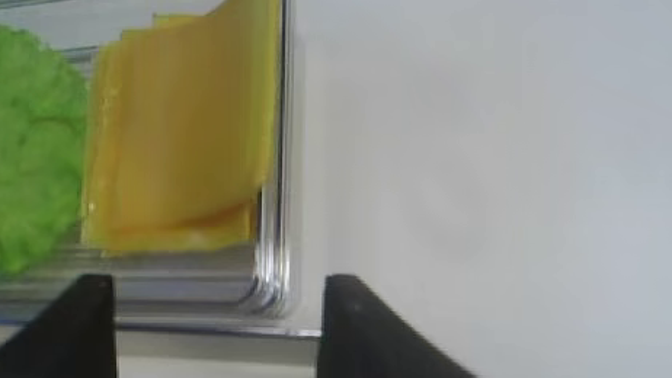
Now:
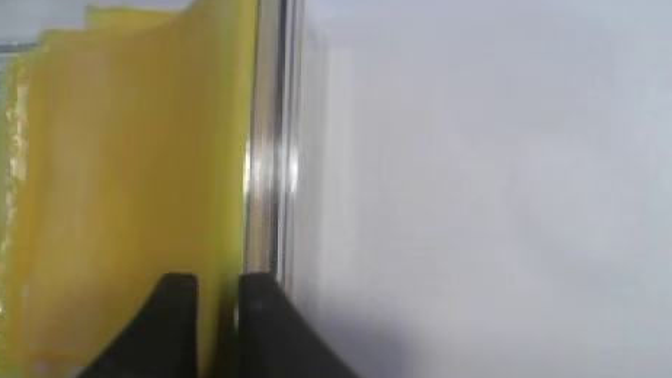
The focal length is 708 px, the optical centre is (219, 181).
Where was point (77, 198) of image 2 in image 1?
[151, 124]
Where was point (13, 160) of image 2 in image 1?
[103, 107]
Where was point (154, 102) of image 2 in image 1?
[206, 57]
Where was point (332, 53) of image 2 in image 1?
[314, 47]
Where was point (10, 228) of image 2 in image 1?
[102, 150]
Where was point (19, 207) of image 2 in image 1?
[108, 136]
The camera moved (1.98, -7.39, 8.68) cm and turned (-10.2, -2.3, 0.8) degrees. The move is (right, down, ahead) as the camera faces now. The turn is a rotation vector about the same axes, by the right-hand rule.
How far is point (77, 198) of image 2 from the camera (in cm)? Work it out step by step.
In image 1: (151, 124)
Lens distortion: small
With the camera's turn undone = (151, 124) rotated by (10.2, 2.3, -0.8) degrees = (176, -5)
Parallax in y = -5 - 198 = -203 px
Pixels from centre = -5 - 181 = -186 px
Depth = (focal length * move down - pixels from centre * move ahead) / parallax = (708 * (-7.39) - (-186) * 8.68) / (-203) = (-5232.12 - (-1614.48)) / (-203) = -3617.64 / (-203) = 17.8 cm
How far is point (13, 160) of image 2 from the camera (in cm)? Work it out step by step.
In image 1: (103, 107)
Lens distortion: small
With the camera's turn undone = (103, 107) rotated by (10.2, 2.3, -0.8) degrees = (127, -22)
Parallax in y = -22 - 160 = -182 px
Pixels from centre = -22 - 181 = -203 px
Depth = (focal length * move down - pixels from centre * move ahead) / parallax = (708 * (-7.39) - (-203) * 8.68) / (-182) = (-5232.12 - (-1762.04)) / (-182) = -3470.08 / (-182) = 19.1 cm
